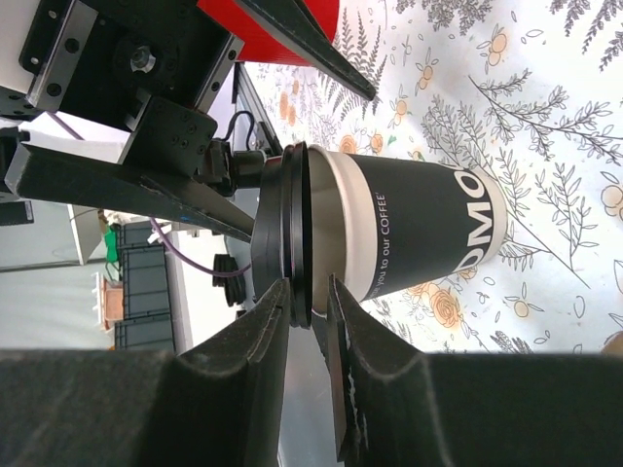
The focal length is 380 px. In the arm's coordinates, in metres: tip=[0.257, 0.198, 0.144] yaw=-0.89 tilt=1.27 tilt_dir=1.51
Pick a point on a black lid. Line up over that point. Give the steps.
Black lid: at (282, 231)
Going straight down, the gripper lands at: (309, 286)
Error right in the image ~ -0.011 m
Error up in the image ~ 0.021 m
Image right, in the arm's axes = (cos(yaw), sin(yaw)) = (cos(-0.89), sin(-0.89)) = (0.629, -0.777)
Image up, in the arm's axes = (-sin(yaw), cos(yaw)) = (0.777, 0.629)
Move = error right * image right + error up * image up = -0.011 * (0.629, -0.777) + 0.021 * (0.777, 0.629) = (0.009, 0.022) m
New position = tip + move = (0.257, 0.198) + (0.009, 0.022) = (0.266, 0.220) m
Distance to move = sqrt(0.009**2 + 0.022**2) = 0.024 m
Lined up already (within 0.02 m)? 0.024 >= 0.02, so no
